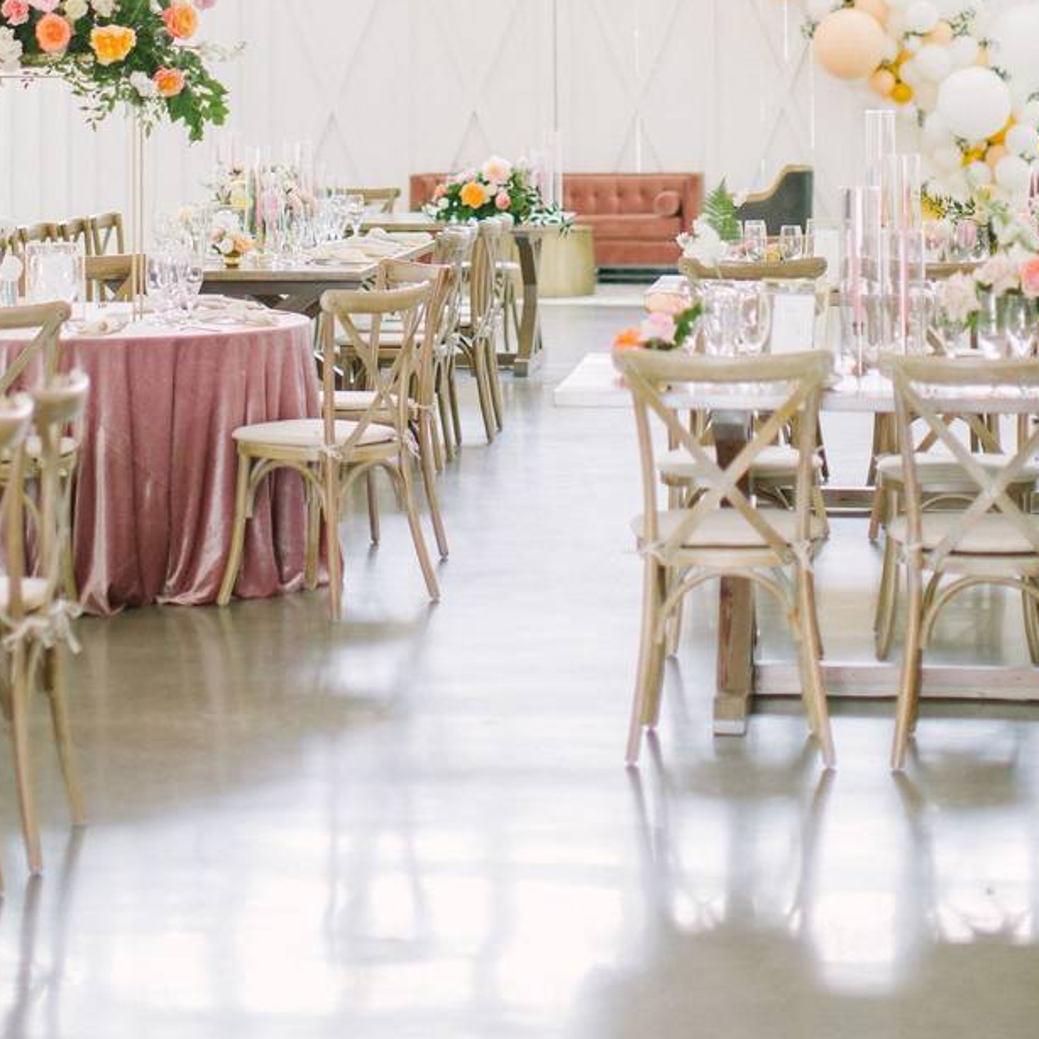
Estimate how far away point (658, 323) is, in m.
4.992
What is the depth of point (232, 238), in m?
8.820
